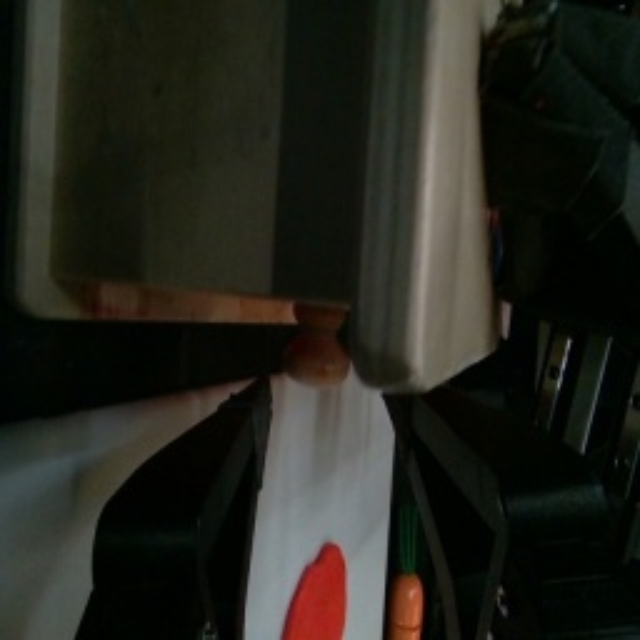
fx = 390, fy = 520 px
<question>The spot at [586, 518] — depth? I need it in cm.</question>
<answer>7.3 cm</answer>
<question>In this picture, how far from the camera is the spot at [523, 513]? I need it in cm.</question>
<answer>7.2 cm</answer>
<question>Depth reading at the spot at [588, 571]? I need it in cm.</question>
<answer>7.0 cm</answer>
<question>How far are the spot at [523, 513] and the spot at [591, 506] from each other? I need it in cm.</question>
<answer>1.3 cm</answer>
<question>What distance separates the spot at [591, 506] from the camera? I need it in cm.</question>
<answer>7.3 cm</answer>
